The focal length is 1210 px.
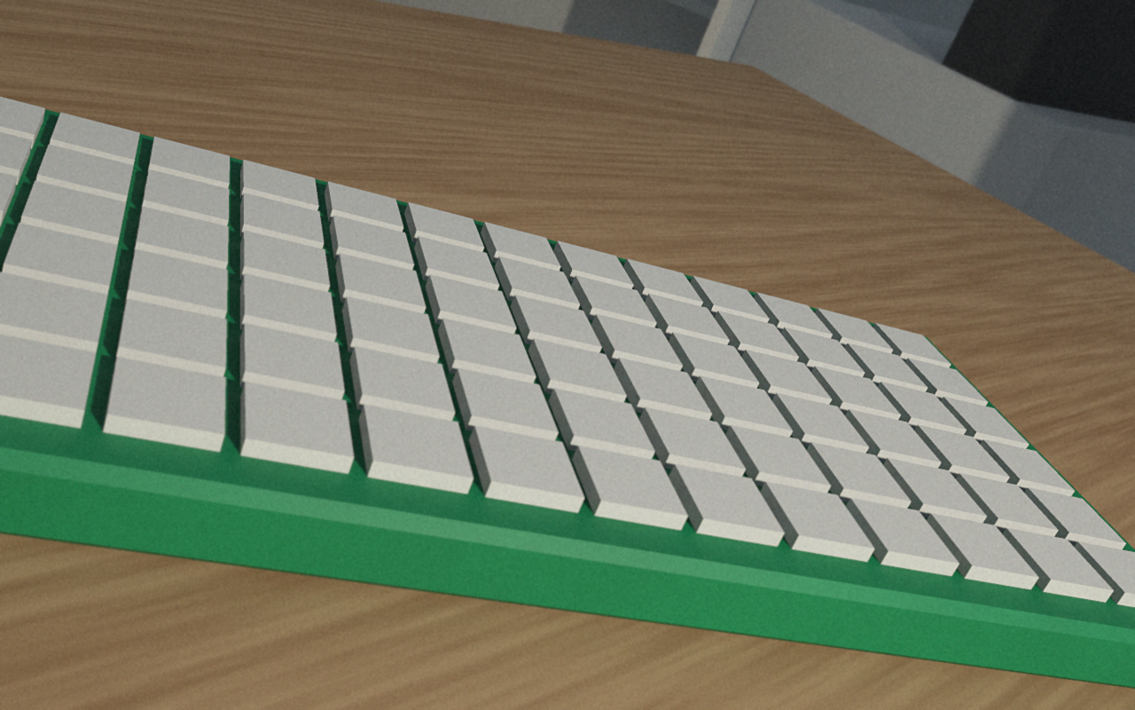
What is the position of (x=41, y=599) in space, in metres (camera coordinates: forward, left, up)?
(0.157, 0.068, -0.032)

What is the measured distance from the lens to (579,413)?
219mm

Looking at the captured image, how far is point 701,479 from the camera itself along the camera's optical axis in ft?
0.702

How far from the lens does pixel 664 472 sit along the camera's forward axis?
21.1 cm

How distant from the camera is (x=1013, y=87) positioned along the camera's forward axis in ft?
5.600

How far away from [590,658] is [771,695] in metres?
0.032

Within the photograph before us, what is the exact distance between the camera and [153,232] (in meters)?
0.221

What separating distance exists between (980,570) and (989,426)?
75 mm

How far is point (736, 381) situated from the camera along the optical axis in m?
0.261

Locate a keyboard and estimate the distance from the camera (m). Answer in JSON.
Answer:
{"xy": [509, 420], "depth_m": 0.208}

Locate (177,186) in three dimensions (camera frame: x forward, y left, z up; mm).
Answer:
(242, 78, 34)

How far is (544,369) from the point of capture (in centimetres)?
23.1

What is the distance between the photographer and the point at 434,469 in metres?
0.185

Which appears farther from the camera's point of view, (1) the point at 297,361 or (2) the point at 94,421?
(1) the point at 297,361

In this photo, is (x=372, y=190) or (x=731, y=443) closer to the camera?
(x=731, y=443)

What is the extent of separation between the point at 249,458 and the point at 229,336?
0.116 ft

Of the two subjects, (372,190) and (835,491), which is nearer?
(835,491)

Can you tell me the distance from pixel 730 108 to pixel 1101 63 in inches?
57.69
